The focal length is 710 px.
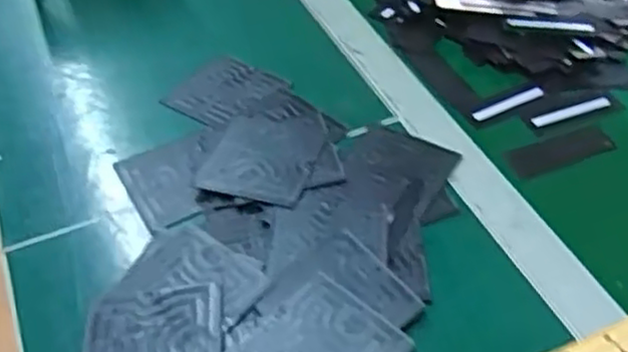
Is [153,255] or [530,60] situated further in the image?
[530,60]

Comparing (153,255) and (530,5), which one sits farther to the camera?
(530,5)

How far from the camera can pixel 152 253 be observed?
0.485 meters

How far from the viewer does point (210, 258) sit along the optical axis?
47.5cm

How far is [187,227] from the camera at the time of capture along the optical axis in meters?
0.500

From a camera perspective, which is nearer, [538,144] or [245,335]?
[245,335]

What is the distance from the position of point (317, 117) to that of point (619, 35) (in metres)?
0.308

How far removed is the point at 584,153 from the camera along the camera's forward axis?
1.805 feet

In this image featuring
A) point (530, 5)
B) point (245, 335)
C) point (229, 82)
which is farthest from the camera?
point (530, 5)

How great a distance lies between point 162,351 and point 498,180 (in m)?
0.270

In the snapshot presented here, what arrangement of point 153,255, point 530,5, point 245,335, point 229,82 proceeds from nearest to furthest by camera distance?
point 245,335 < point 153,255 < point 229,82 < point 530,5

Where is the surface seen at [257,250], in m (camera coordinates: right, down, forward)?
(-0.037, 0.049, 0.484)

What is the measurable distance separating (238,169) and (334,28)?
0.756 ft

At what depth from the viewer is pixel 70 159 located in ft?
1.858

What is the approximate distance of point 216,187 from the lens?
51.5 centimetres

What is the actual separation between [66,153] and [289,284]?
22.4cm

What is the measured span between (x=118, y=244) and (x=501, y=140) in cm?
30.0

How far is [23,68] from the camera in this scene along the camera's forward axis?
664 millimetres

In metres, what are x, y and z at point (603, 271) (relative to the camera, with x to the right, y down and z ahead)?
(0.215, 0.071, 0.510)

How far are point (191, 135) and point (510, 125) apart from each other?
0.848 feet

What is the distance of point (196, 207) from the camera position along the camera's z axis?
0.513 meters

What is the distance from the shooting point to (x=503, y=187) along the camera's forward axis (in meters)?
0.526

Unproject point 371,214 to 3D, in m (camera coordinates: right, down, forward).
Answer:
(0.040, 0.026, 0.492)
